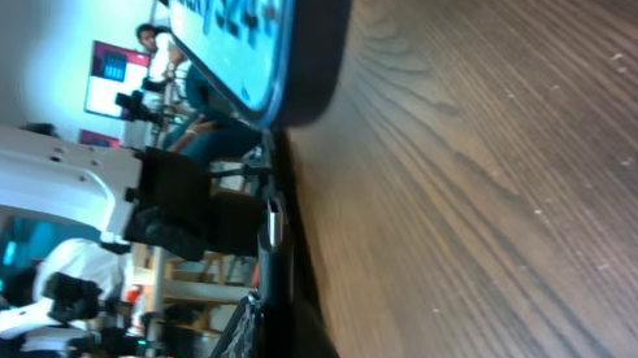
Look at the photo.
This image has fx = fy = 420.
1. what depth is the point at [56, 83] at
290.0cm
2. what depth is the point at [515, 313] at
20.5cm
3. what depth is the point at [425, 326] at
25.4cm
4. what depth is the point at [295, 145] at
48.9cm
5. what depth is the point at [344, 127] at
39.0cm
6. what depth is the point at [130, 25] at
301.7cm
